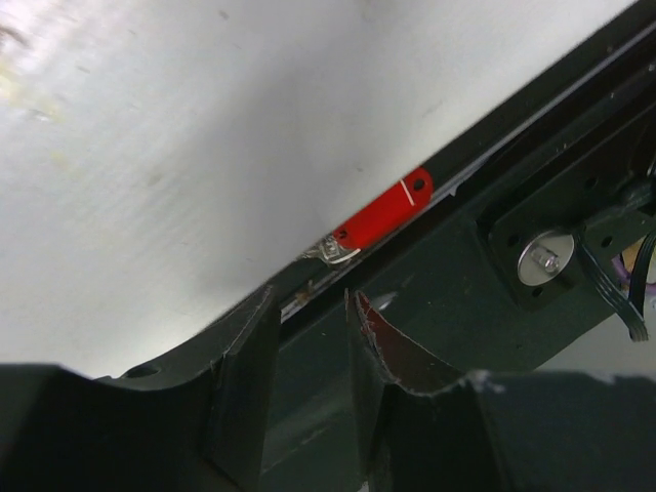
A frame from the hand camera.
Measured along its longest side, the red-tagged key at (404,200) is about 1.8 inches.
